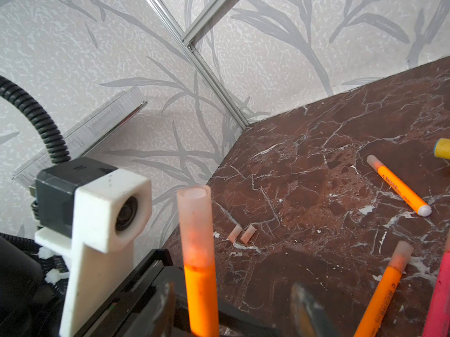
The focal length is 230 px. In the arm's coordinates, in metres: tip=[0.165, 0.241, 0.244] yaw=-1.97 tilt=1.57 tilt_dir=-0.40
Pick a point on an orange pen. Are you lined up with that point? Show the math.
Orange pen: at (414, 200)
Where the gripper would land if lowered straight down: below the picture
Offset right in the picture: about 0.138 m
Offset up in the picture: about 0.180 m
Picture right, in the arm's axes = (cos(yaw), sin(yaw)) = (cos(-1.97), sin(-1.97)) = (-0.389, -0.921)
Picture up, in the arm's axes = (-sin(yaw), cos(yaw)) = (0.921, -0.389)
Move = offset right * picture right + offset up * picture up = 0.138 * (-0.389, -0.921) + 0.180 * (0.921, -0.389) = (0.112, -0.197) m
New position = tip + move = (0.165, 0.241) + (0.112, -0.197) = (0.277, 0.044) m
Distance to move = sqrt(0.112^2 + (-0.197)^2) = 0.227 m
Lined up (within 0.02 m)? 0.227 >= 0.02, so no
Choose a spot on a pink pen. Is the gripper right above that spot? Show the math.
Pink pen: at (445, 292)
Where the gripper would land if lowered straight down: below the picture
Offset right in the picture: about 0.094 m
Offset up in the picture: about 0.079 m
Picture right, in the arm's axes = (cos(yaw), sin(yaw)) = (cos(-1.97), sin(-1.97)) = (-0.389, -0.921)
Picture up, in the arm's axes = (-sin(yaw), cos(yaw)) = (0.921, -0.389)
Move = offset right * picture right + offset up * picture up = 0.094 * (-0.389, -0.921) + 0.079 * (0.921, -0.389) = (0.036, -0.117) m
New position = tip + move = (0.165, 0.241) + (0.036, -0.117) = (0.201, 0.124) m
Distance to move = sqrt(0.036^2 + (-0.117)^2) = 0.122 m
Lined up (within 0.02 m)? 0.122 >= 0.02, so no
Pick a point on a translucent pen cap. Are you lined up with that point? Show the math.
Translucent pen cap: at (372, 159)
Where the gripper would land if lowered straight down: below the picture
Offset right in the picture: about 0.144 m
Offset up in the picture: about 0.284 m
Picture right, in the arm's axes = (cos(yaw), sin(yaw)) = (cos(-1.97), sin(-1.97)) = (-0.389, -0.921)
Picture up, in the arm's axes = (-sin(yaw), cos(yaw)) = (0.921, -0.389)
Move = offset right * picture right + offset up * picture up = 0.144 * (-0.389, -0.921) + 0.284 * (0.921, -0.389) = (0.206, -0.243) m
New position = tip + move = (0.165, 0.241) + (0.206, -0.243) = (0.371, -0.002) m
Distance to move = sqrt(0.206^2 + (-0.243)^2) = 0.319 m
Lined up (within 0.02 m)? 0.319 >= 0.02, so no
